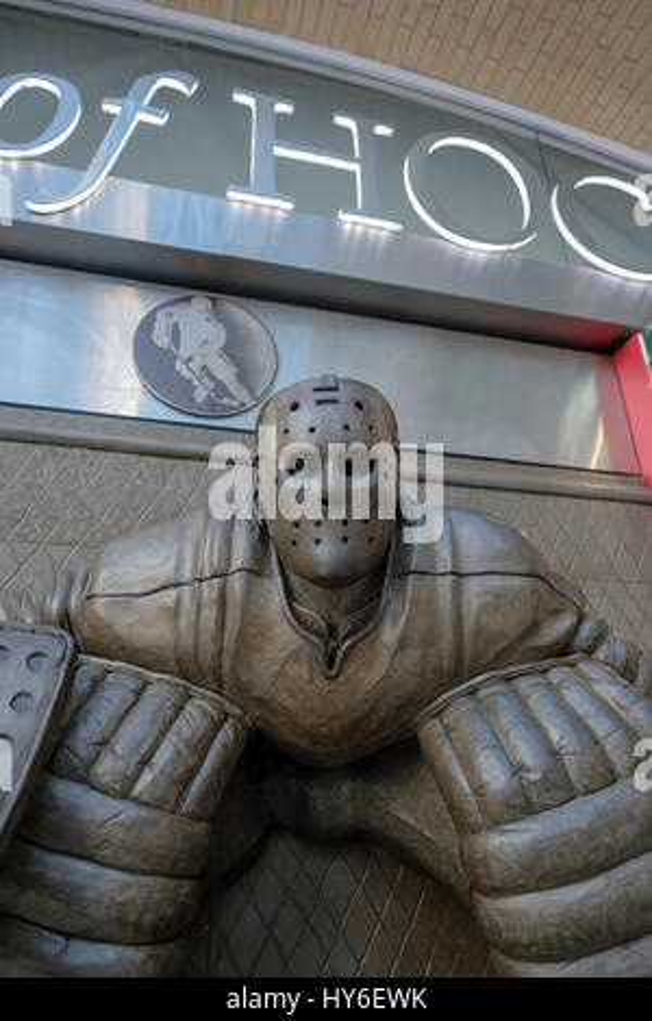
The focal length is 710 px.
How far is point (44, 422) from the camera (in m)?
1.872
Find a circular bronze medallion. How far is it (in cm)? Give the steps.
Location: (205, 355)
Edge pixels: (135, 335), (274, 374)
Span in pixels = sqrt((274 - 135)**2 + (374 - 335)**2) = 144 px
Real span ~ 44.0 cm
Distance = focal length * real span / span in pixels = 710 * 44.0 / 144 = 216.9 cm
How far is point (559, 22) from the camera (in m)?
2.813
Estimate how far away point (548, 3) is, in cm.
276.1
